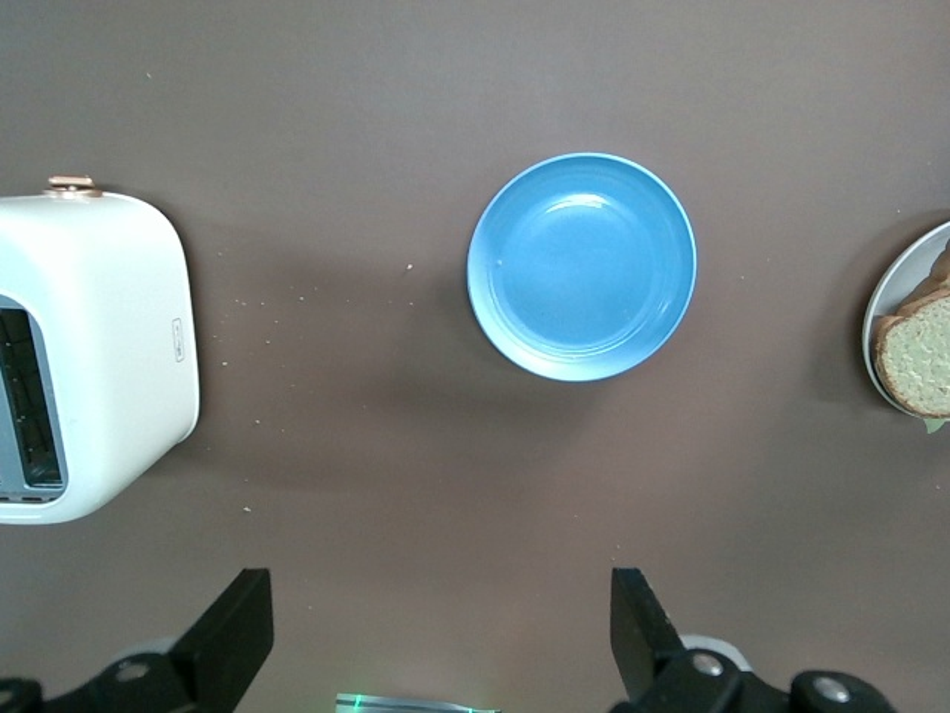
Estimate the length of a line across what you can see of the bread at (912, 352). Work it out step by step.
Real size ~ 10.4 cm
Edge pixels: (912, 300), (912, 412)
Apparent size = 412 - 300 = 112 px
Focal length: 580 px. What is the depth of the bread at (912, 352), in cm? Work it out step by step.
Distance from the camera = focal length * real size / apparent size = 580 * 10.4 / 112 = 53.9 cm
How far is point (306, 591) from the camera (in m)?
0.62
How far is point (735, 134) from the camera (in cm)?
48.7
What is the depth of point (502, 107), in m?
0.48
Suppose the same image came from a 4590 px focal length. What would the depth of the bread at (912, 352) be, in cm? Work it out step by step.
Distance from the camera = focal length * real size / apparent size = 4590 * 10.4 / 112 = 426.2 cm
